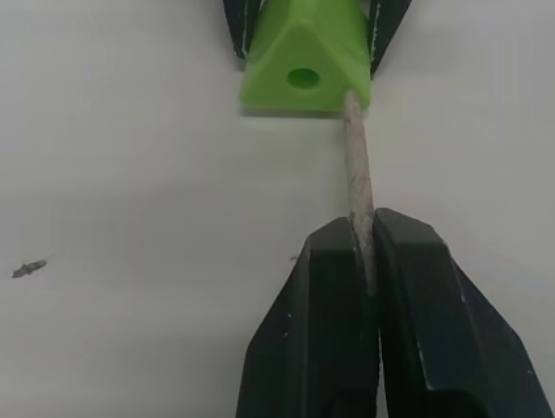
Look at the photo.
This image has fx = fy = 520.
Can you tell how far the lime green block at pixel [306, 37] is from the camera in metres?
Answer: about 0.108 m
What's the distance between the point at [214, 260] and the lime green block at pixel [306, 37] in metres?
Answer: about 0.052 m
For the log: distance between the point at [175, 310] and the point at [221, 167] in metres?
Answer: about 0.035 m
Depth order question: does the point at [175, 310] come after the point at [390, 63] going away from the camera?
Answer: no
Between the point at [390, 63] and the point at [215, 29], how far is it in metres?
Answer: about 0.049 m
does the point at [221, 167] sit further than 0.069 m away from the lens
Answer: yes
